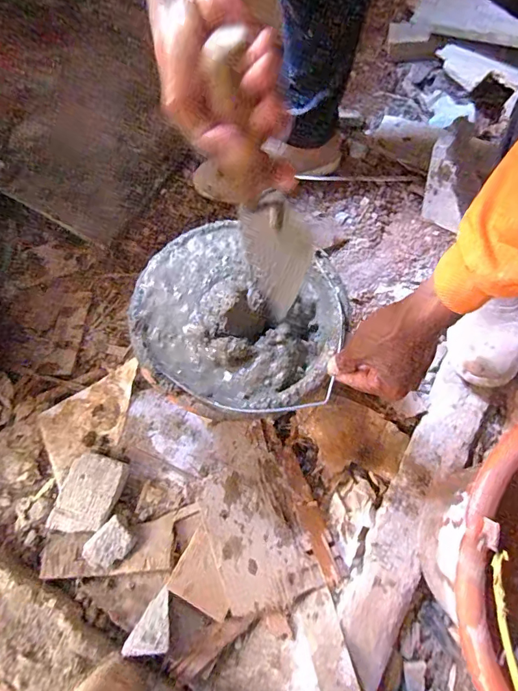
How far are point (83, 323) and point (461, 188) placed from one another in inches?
24.09

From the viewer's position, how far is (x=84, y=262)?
75.6 cm

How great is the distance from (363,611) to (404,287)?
1.475 feet

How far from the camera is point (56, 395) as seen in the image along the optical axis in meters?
0.669

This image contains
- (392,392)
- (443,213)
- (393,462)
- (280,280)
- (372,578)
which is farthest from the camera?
(443,213)

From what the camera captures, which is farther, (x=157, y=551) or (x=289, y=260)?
(x=157, y=551)

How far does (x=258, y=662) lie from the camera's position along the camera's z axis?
0.509 meters

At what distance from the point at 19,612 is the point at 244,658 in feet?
0.897

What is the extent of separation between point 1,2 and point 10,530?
0.902m

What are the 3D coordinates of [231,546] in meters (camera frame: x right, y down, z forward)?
(-0.035, 0.252, 0.554)

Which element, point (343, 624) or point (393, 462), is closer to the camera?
point (343, 624)

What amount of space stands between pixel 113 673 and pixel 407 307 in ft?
1.660

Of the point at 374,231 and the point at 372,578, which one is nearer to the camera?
the point at 372,578

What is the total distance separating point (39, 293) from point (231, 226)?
1.234 feet

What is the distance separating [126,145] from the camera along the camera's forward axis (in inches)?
31.57

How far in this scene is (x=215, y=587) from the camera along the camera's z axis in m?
0.534

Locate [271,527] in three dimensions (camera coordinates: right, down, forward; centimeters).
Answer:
(1.5, 23.3, 56.4)

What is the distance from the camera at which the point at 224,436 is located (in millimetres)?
626

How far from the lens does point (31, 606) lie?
0.531m

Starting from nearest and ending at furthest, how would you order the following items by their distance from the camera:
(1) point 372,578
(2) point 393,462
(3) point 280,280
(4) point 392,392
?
(4) point 392,392 → (3) point 280,280 → (1) point 372,578 → (2) point 393,462

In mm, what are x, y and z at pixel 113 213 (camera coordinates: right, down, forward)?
(-252, -228, 763)

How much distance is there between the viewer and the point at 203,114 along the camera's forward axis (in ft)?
0.969

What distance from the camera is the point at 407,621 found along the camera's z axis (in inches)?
20.94
